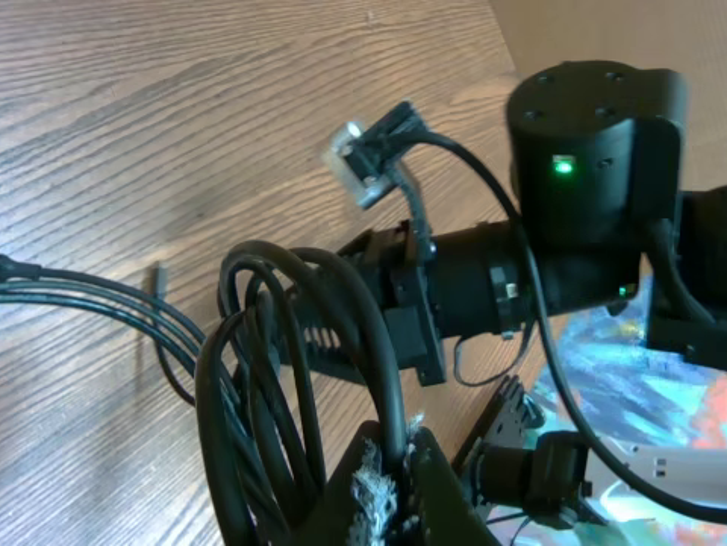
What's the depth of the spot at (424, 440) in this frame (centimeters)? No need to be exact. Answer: approximately 8 centimeters
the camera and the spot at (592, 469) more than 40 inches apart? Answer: no
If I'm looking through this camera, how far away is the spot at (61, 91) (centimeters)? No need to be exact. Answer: approximately 36 centimeters
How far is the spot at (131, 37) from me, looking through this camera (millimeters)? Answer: approximately 395 millimeters
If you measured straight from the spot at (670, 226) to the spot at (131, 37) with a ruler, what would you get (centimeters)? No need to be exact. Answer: approximately 40 centimeters
